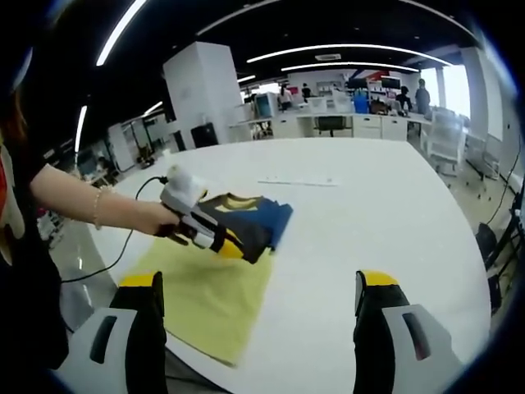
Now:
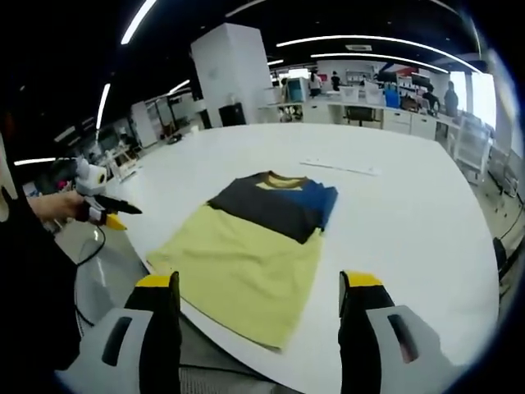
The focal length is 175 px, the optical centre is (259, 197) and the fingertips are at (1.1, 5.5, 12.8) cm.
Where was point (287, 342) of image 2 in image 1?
[240, 357]
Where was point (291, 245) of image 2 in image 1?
[243, 265]
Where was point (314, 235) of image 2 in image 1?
[264, 254]
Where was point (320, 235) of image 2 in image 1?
[270, 255]
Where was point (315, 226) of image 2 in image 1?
[265, 246]
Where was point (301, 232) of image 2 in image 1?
[252, 252]
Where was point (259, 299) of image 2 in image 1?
[214, 317]
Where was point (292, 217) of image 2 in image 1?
[245, 237]
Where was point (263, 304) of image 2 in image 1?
[217, 322]
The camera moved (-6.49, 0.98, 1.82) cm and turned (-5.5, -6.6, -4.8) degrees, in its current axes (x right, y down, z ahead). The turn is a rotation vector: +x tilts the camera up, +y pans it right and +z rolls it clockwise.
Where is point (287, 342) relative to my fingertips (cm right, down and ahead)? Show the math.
Same point in image 1: (240, 357)
Lens distortion: too large to triangulate
Depth ≈ 17.8 cm
Right of the camera ≈ 3.9 cm
Down from the camera ≈ 20.2 cm
Offset = (right, down, depth) − fingertips = (3.9, 20.2, 17.8) − (1.1, 5.5, 12.8) = (2.8, 14.7, 5.0) cm
Between the fingers? no
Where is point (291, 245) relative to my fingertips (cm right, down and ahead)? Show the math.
Same point in image 1: (243, 265)
Lens distortion: too large to triangulate
Depth ≈ 32.4 cm
Right of the camera ≈ 6.3 cm
Down from the camera ≈ 9.3 cm
Offset = (right, down, depth) − fingertips = (6.3, 9.3, 32.4) − (1.1, 5.5, 12.8) = (5.2, 3.8, 19.6) cm
Between the fingers? no
